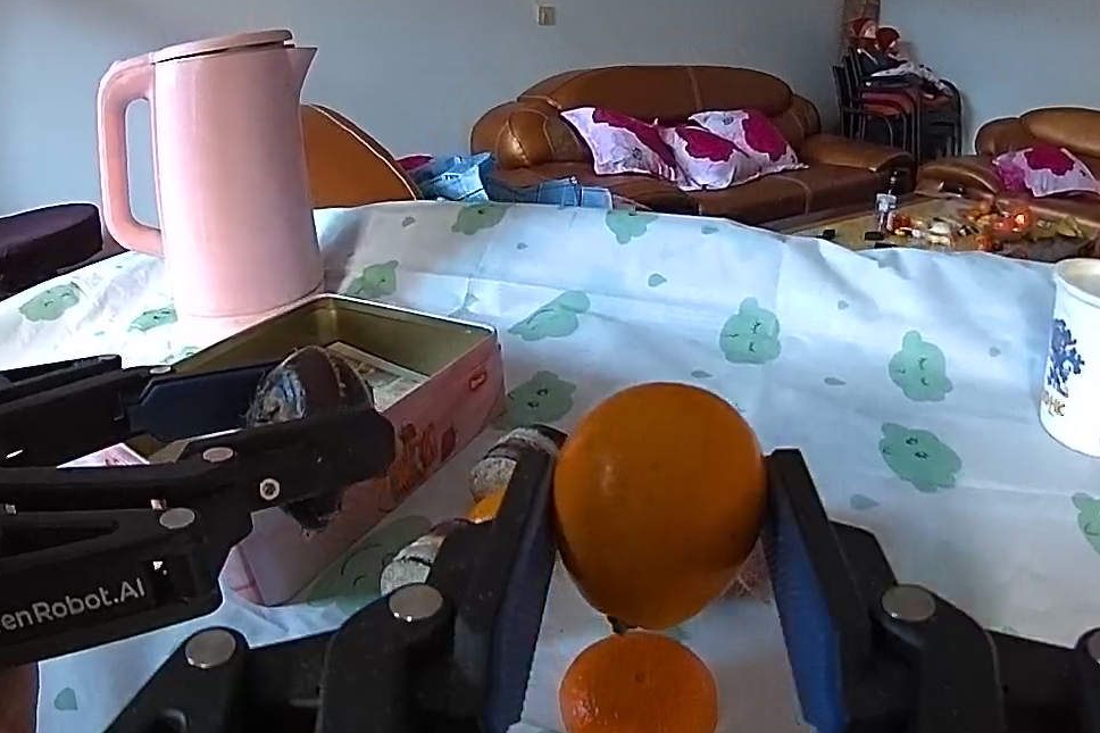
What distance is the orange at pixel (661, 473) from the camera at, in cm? 10.1 cm
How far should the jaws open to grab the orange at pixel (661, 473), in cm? 3.3 cm
